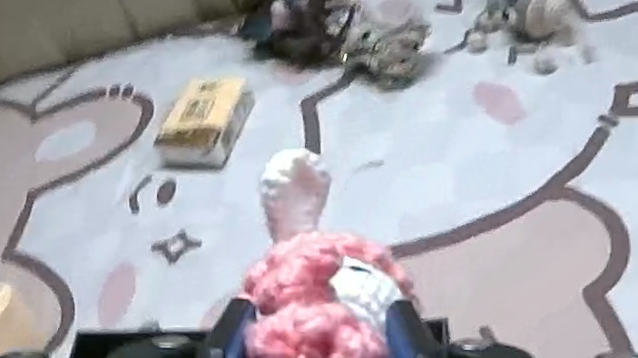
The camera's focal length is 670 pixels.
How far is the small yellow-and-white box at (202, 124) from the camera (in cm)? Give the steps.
Real span ≈ 7.8 cm
Edge pixels: (182, 166), (226, 78)
Span in the image = √((226 − 182)² + (166 − 78)²) = 98 px
Distance = focal length × real span ÷ span in the image = 670 × 7.8 ÷ 98 = 53.3 cm
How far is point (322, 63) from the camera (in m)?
0.550
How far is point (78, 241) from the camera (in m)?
0.482
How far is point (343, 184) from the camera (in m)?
0.455
